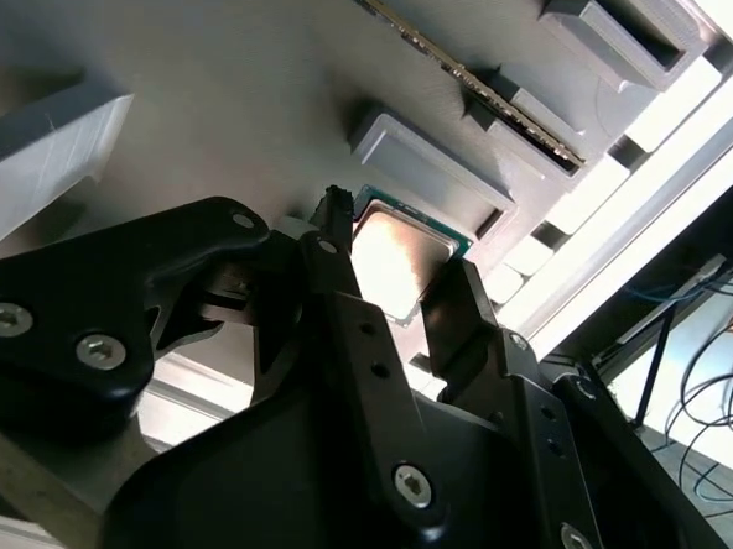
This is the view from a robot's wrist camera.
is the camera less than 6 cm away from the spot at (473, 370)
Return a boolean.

False

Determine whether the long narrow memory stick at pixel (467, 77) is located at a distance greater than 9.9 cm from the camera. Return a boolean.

True

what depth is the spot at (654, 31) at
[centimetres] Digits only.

13.0

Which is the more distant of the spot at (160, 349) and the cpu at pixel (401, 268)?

cpu at pixel (401, 268)

